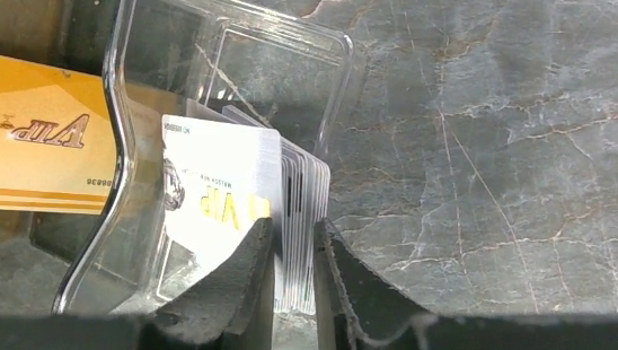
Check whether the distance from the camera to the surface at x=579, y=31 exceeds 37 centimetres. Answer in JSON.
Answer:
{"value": false}
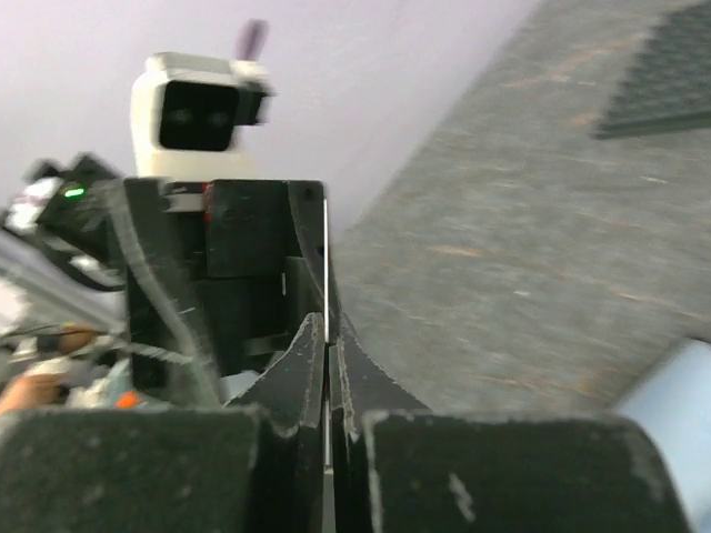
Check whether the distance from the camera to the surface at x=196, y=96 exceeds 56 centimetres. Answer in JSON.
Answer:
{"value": false}
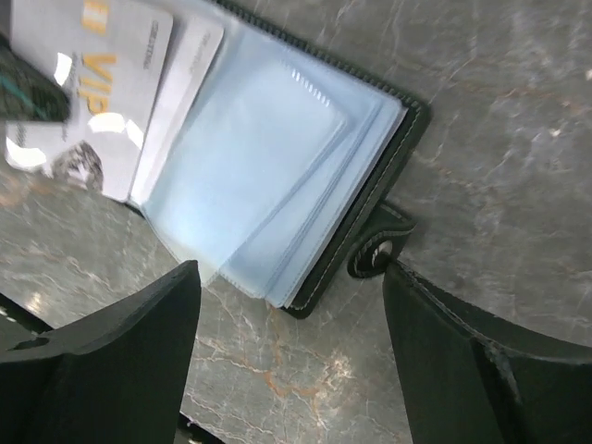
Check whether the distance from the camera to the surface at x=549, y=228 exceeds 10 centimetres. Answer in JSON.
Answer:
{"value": true}
